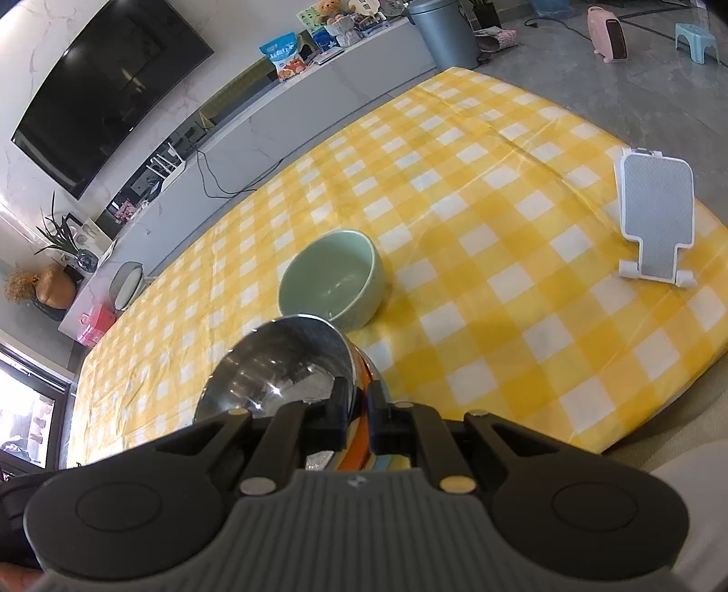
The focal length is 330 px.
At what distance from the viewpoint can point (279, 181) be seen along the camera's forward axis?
53.1 cm

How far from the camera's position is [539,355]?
0.674ft

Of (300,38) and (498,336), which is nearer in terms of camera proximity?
(498,336)

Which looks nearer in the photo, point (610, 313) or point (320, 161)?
point (610, 313)

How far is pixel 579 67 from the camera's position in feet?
2.950

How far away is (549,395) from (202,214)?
5.985 ft

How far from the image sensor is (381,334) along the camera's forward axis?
0.917 ft

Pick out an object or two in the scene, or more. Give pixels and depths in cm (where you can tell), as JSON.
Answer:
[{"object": "steel bowl", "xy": [282, 364], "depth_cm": 18.4}, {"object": "white phone stand", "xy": [655, 214]}]

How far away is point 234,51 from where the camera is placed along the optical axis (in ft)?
4.155

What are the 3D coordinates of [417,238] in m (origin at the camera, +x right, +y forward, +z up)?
(0.055, 0.313, 0.064)

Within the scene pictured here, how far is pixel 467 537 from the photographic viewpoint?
0.042 metres

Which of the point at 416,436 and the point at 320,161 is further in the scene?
the point at 320,161

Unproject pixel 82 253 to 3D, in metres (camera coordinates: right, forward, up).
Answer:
(-1.785, 1.647, 0.340)

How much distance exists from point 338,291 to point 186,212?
165.8 cm

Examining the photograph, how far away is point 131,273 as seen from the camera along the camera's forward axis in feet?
4.616

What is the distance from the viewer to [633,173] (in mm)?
170

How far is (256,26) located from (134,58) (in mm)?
630

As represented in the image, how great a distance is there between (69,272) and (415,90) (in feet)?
8.336
